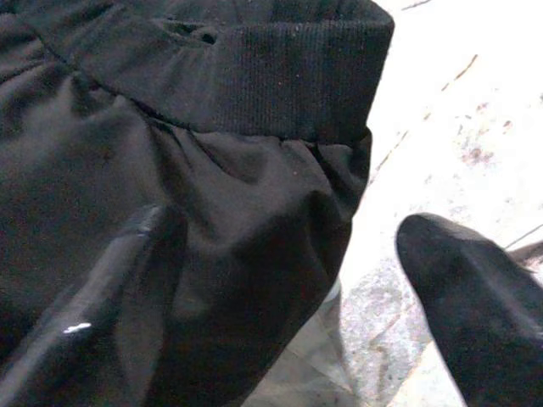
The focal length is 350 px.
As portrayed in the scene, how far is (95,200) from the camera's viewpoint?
0.382 feet

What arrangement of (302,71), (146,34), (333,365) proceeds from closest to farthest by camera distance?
(302,71) → (146,34) → (333,365)

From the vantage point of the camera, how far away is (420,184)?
771mm

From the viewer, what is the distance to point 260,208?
11.0 cm

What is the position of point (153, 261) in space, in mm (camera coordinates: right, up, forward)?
(-26, -12, 74)

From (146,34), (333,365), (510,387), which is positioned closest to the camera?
(510,387)

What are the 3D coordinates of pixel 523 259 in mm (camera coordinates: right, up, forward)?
(492, -113, 688)

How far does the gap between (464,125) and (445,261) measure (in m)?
0.867

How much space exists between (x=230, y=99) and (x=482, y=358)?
10.3 cm

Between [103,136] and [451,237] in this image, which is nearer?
[451,237]

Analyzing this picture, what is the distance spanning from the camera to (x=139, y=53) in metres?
0.146

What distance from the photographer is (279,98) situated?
0.389 feet

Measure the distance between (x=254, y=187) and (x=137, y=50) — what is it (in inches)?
3.37

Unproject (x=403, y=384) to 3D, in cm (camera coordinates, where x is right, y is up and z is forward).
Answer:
(23.7, -33.6, 64.1)

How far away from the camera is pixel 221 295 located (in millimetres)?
109

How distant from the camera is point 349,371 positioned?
0.663 metres

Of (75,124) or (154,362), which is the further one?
(75,124)

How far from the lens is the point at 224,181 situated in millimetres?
120

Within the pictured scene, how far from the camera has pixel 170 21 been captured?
0.506 feet

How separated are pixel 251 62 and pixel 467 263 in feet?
0.290

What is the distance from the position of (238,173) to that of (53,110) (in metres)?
0.076

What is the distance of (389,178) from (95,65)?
0.723 metres

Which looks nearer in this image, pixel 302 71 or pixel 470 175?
pixel 302 71
